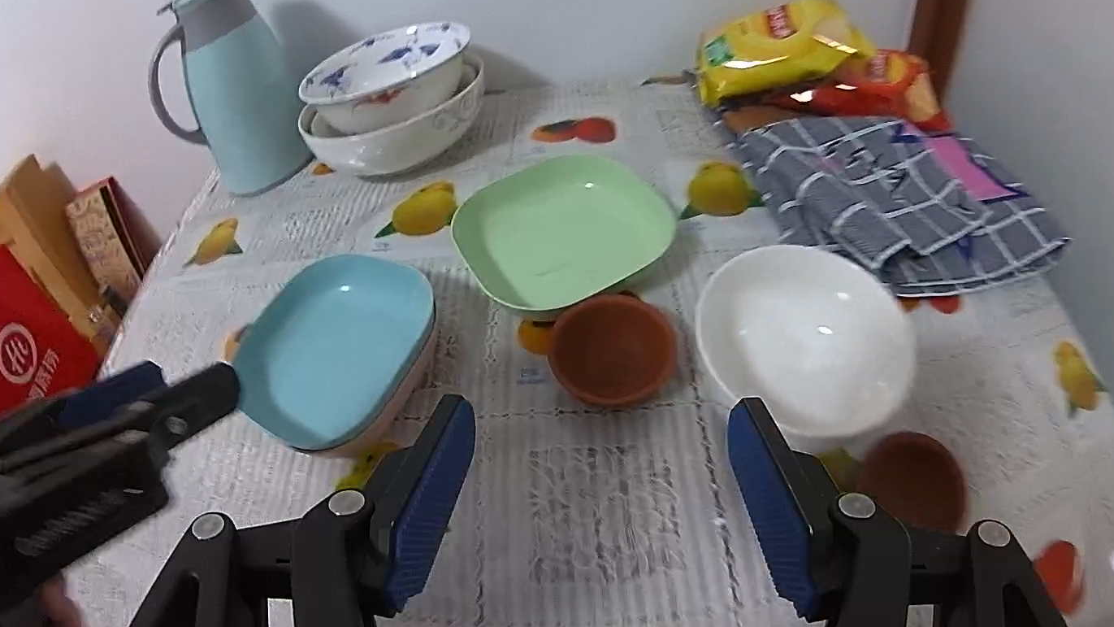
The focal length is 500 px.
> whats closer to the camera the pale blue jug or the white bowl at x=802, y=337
the white bowl
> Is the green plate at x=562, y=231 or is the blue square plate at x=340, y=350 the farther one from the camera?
the green plate
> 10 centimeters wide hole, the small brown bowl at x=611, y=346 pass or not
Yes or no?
yes
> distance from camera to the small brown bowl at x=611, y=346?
28.9 centimeters
